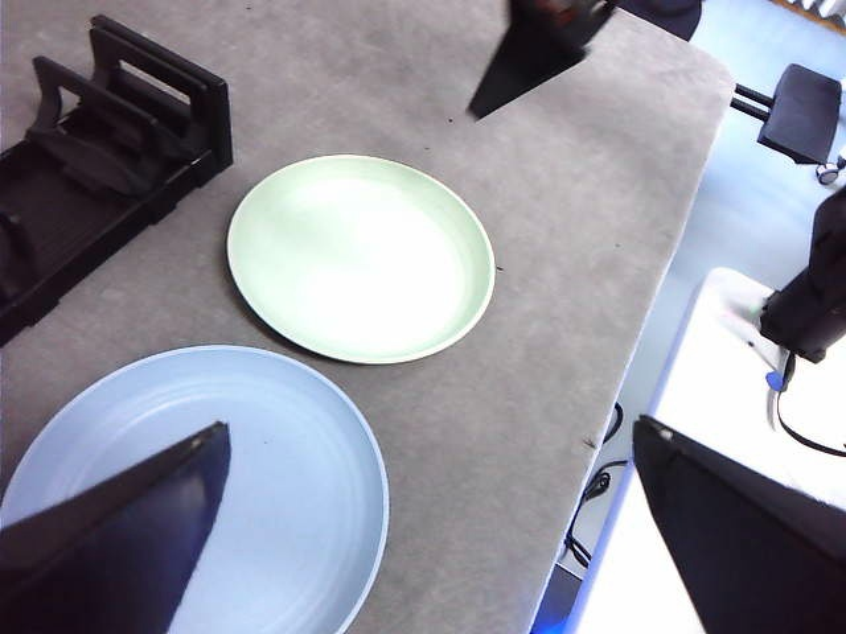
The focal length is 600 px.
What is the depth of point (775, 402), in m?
0.486
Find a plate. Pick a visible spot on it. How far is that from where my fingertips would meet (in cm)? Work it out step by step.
Where the fingertips would meet: pixel (432, 439), depth ~ 13.3 cm
Plate: pixel (362, 260), depth ~ 47.4 cm
Ahead = object depth - fingertip depth = 47.4 - 13.3 = 34.1 cm
Right of the fingertips ~ -5.6 cm
Down from the fingertips ~ -7.2 cm
Distance = sqrt(ahead**2 + right**2 + down**2) = sqrt(34.1**2 + (-5.6)**2 + (-7.2)**2) = 35.3 cm
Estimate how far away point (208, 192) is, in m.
0.484
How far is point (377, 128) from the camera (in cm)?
56.9
